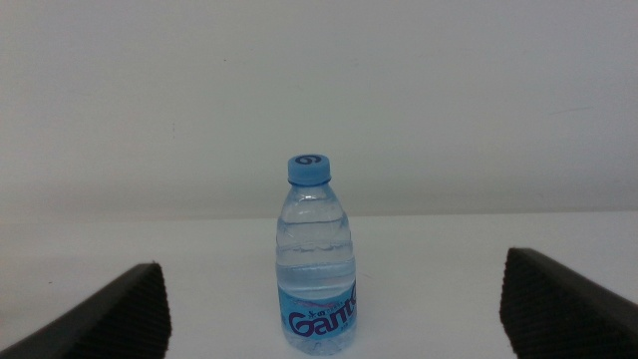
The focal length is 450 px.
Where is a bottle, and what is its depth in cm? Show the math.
Location: (315, 254)
Endpoints: (276, 256), (353, 253)
Size in the image = √((353 − 276)² + (256 − 253)²) = 77 px
Real size ≈ 5.8 cm
Distance from the camera = focal length × real size / size in the image = 450 × 5.8 / 77 = 33.9 cm
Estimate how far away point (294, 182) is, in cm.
32.1
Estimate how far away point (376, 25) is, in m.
0.562
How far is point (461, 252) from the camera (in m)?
0.516
